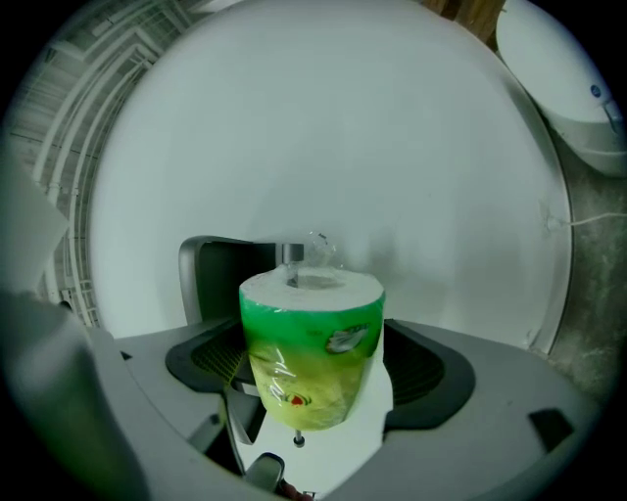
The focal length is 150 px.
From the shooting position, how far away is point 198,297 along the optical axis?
0.09 m

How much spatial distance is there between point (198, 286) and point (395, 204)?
20.1cm

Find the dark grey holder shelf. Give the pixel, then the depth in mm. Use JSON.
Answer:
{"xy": [211, 279], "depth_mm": 106}

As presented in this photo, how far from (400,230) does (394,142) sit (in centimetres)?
11.1

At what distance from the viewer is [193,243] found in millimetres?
94

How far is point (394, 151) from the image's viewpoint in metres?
0.15

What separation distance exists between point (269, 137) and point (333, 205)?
13.1 cm

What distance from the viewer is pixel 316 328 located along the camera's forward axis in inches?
1.91

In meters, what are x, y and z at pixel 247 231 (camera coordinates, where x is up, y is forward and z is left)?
(0.019, 0.178, 0.083)

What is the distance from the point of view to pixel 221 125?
181 mm

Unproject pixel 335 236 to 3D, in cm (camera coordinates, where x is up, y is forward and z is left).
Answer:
(1.2, 16.3, -2.5)

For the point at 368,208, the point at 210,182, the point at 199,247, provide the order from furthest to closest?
the point at 210,182
the point at 368,208
the point at 199,247

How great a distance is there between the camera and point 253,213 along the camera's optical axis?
176 mm

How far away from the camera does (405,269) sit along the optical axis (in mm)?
150

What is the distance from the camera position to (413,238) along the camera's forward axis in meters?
0.15

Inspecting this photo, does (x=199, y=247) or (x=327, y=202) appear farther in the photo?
(x=327, y=202)

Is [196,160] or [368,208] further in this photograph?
[196,160]

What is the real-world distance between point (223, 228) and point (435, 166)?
0.29m
